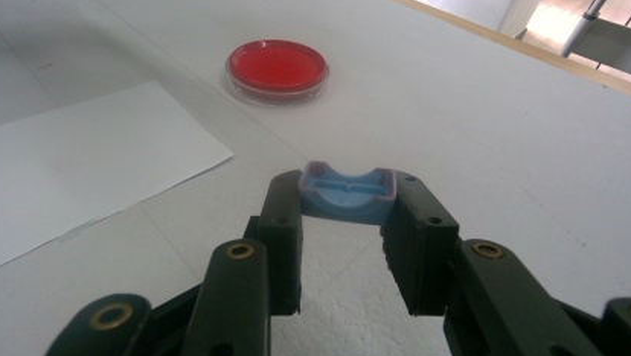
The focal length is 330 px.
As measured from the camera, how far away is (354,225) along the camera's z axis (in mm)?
174

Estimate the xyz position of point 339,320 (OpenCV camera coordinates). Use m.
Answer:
(0.010, 0.060, 0.140)

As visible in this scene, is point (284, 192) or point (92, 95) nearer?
point (284, 192)

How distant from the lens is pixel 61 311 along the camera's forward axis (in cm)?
13.0

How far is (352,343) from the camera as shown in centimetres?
13.4

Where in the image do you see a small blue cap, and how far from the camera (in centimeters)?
(348, 193), 8.0 centimeters

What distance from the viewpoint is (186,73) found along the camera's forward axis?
0.847 feet

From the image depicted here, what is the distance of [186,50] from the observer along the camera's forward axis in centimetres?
28.3

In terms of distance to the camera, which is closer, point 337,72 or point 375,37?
point 337,72

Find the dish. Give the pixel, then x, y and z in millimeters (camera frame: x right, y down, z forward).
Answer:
(276,70), at (-30, -82, 252)

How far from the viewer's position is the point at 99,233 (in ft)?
0.510

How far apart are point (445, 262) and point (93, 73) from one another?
27.9 cm

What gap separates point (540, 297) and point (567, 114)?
0.293 metres

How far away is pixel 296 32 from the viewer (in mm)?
329

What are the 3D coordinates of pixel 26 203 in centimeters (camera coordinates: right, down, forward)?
(-14.3, 1.2, 16.2)

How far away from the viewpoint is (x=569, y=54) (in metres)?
1.336

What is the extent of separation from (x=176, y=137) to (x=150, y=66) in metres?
0.094

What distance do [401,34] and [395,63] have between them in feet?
0.225

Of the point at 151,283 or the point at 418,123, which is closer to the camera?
the point at 151,283
